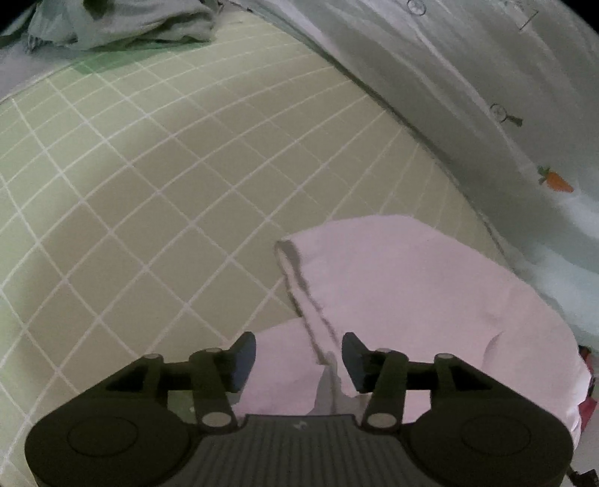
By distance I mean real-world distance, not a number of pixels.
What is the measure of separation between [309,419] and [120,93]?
314 mm

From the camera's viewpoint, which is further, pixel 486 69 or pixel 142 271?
pixel 486 69

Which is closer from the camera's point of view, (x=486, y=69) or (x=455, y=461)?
(x=455, y=461)

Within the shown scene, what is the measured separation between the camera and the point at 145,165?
19.0 cm

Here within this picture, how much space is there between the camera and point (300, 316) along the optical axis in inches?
8.07

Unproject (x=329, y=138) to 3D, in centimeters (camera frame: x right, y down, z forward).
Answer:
(3.4, -15.5, 30.1)

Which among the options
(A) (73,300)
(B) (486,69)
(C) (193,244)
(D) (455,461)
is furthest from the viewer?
(B) (486,69)

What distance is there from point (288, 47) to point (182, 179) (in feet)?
1.11

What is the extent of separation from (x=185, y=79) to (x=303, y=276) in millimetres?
252

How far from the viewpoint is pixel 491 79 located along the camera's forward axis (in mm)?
266

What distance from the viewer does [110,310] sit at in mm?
146

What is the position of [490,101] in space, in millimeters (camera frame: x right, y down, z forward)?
(293, -261, 295)

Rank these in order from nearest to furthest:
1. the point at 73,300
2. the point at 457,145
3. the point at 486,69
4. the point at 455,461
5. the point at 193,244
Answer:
the point at 455,461 < the point at 73,300 < the point at 193,244 < the point at 486,69 < the point at 457,145

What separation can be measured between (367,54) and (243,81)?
0.23m

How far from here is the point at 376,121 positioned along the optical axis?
0.37 meters

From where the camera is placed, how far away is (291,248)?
0.22m

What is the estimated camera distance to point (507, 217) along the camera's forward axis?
0.42 meters

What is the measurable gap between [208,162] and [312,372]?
0.616 feet

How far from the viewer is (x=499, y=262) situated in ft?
1.35

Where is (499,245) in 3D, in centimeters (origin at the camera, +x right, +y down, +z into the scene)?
(37.7, -4.7, 43.0)

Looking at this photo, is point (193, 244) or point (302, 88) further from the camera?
point (302, 88)

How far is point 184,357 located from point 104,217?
0.379 feet

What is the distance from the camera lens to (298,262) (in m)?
0.21
